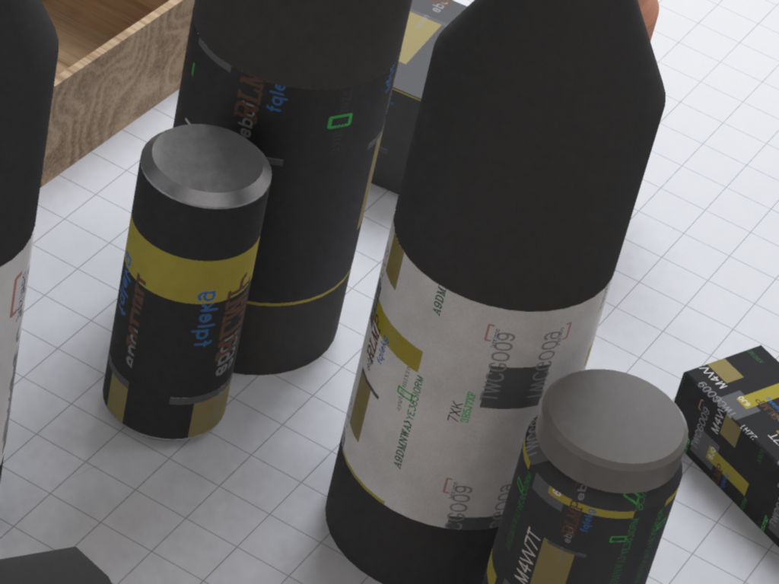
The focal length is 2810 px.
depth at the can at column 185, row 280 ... 112.8 cm
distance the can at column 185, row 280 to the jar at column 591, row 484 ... 20.3 cm
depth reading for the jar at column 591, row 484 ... 102.0 cm
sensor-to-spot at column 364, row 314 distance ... 127.8 cm
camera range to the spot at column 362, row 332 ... 126.8 cm
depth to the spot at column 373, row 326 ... 110.0 cm
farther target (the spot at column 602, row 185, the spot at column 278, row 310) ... the spot at column 278, row 310
